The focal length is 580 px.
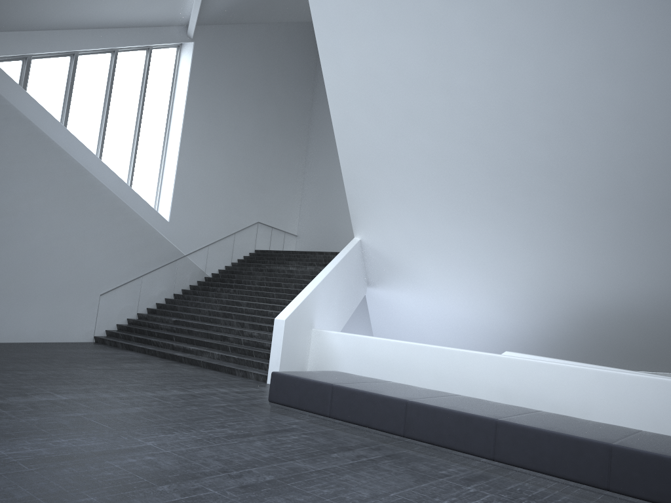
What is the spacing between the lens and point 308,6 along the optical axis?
23566 millimetres

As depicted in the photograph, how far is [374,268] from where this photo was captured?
57.9ft

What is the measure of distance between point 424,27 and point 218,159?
11.4 meters

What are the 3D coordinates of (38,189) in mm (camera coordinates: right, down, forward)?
(-7013, -1465, 13745)

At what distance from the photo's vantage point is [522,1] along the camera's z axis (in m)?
8.88

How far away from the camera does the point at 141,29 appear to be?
16456mm

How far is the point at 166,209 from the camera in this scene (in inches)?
714

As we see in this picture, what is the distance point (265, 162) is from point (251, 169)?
1071 mm

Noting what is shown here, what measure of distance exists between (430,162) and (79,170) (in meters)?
8.85

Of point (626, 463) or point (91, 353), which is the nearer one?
point (626, 463)

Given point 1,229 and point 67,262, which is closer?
point 1,229

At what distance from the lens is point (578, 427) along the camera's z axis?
6.36 metres

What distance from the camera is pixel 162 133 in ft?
60.5

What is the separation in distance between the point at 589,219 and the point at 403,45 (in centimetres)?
478

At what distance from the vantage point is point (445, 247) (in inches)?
573

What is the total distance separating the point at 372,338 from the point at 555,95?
5771 millimetres

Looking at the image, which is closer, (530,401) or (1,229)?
(530,401)

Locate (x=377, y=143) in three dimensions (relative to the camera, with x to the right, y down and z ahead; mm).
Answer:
(966, -2518, 13491)

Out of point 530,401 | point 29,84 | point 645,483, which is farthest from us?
point 29,84

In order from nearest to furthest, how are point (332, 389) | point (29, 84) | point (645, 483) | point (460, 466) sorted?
point (645, 483) → point (460, 466) → point (332, 389) → point (29, 84)

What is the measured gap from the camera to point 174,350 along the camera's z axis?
549 inches

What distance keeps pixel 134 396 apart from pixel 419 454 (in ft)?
13.8

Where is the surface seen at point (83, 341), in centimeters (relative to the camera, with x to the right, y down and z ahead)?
(-661, 236, 1524)
